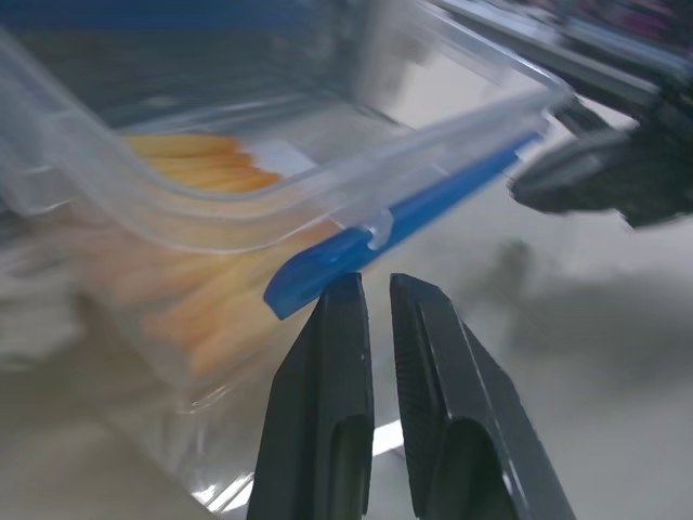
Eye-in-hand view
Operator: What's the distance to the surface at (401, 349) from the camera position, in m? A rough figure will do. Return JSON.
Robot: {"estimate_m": 0.08}
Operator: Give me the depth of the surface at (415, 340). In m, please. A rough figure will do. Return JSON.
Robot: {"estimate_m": 0.07}
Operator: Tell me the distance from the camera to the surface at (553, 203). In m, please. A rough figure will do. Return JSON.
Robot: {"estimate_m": 0.21}
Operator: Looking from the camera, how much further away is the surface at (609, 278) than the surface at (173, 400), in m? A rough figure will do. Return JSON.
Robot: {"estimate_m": 0.10}
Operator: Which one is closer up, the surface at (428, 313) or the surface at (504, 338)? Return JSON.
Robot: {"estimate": "surface at (428, 313)"}
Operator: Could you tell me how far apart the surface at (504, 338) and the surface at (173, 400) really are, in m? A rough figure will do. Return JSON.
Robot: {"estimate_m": 0.13}
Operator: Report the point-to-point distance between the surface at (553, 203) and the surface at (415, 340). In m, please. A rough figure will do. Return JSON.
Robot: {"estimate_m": 0.17}
